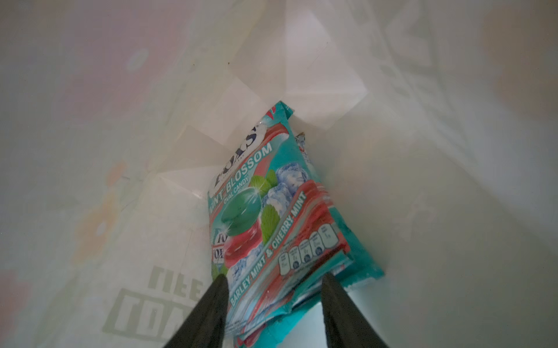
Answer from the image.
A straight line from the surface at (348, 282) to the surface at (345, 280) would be 0.3 cm long.
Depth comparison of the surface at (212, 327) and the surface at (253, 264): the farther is the surface at (253, 264).
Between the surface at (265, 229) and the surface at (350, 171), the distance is 9.0 cm.
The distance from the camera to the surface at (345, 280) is 12.0 cm.
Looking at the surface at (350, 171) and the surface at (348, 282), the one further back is the surface at (350, 171).
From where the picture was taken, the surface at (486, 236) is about 11.4 cm away.
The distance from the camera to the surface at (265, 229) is 15.6 cm.
